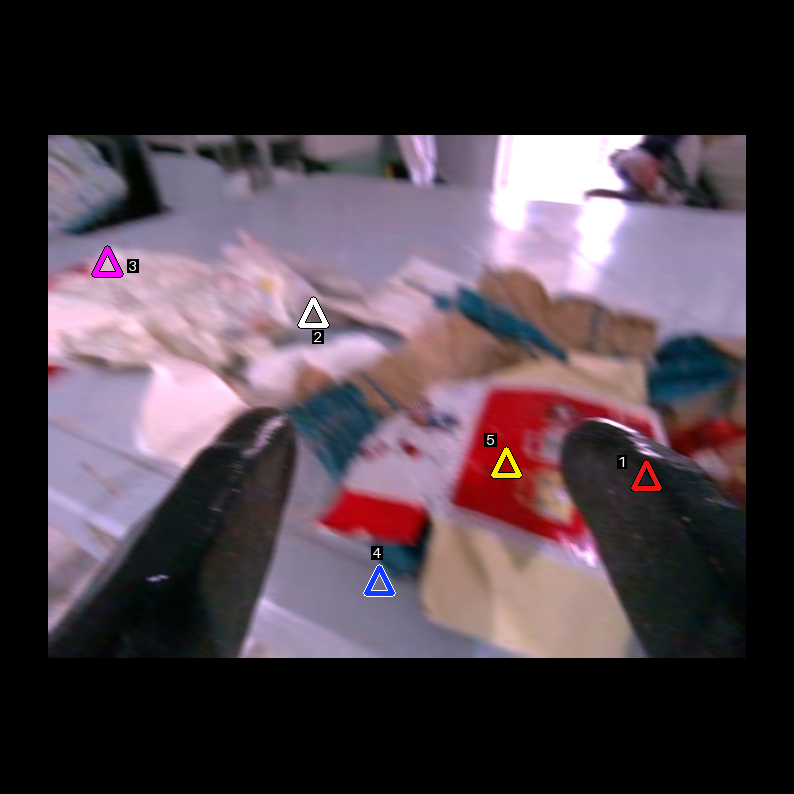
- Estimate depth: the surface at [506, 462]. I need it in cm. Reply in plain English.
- I'd estimate 18 cm.
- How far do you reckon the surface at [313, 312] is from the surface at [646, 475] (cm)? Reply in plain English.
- ~30 cm
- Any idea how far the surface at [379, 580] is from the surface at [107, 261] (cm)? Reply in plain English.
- 33 cm or so.
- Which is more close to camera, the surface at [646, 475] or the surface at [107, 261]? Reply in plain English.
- The surface at [646, 475], I think.
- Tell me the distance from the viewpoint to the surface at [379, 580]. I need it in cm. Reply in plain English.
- Approximately 18 cm.
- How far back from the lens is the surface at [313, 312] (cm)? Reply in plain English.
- About 34 cm.
